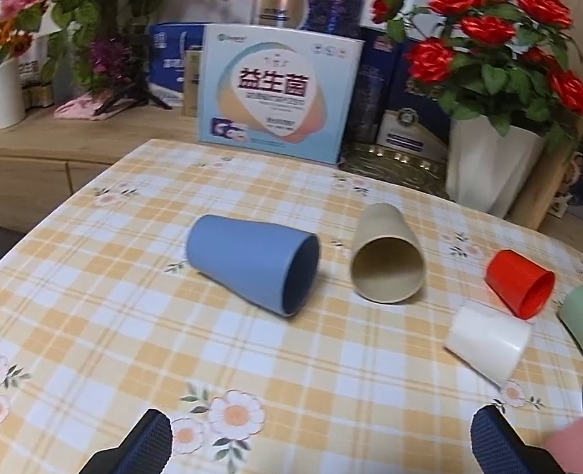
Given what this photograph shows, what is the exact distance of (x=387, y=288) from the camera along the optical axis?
1.161ft

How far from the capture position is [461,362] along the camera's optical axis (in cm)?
29.4

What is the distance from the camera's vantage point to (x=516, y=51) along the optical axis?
0.51 metres

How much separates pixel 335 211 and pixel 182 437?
0.34 meters

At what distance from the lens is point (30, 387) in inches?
8.58

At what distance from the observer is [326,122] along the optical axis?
64.3cm

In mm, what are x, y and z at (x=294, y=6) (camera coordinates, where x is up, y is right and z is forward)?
(458, -3, 633)

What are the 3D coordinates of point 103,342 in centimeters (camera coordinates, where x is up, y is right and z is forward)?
(-7.9, -15.4, 26.5)

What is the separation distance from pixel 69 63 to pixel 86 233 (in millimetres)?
800

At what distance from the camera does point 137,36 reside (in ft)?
2.58

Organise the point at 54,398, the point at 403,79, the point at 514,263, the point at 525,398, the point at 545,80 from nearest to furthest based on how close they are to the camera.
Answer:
the point at 54,398
the point at 525,398
the point at 514,263
the point at 545,80
the point at 403,79

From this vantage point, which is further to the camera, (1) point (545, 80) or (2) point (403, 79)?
(2) point (403, 79)

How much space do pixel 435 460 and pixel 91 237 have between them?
39.9 centimetres

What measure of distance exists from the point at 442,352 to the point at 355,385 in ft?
0.31

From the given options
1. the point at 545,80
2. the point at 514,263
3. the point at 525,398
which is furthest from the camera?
the point at 545,80

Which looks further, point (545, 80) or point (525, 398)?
point (545, 80)

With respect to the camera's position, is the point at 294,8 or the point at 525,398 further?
the point at 294,8

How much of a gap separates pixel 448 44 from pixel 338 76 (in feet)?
0.66

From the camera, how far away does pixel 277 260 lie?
0.911 feet

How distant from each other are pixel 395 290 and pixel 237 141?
0.47 meters

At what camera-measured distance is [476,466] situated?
20.9cm

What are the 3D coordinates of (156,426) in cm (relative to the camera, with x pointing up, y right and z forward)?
(-5.4, -4.1, 9.4)

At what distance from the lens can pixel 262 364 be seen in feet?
0.89
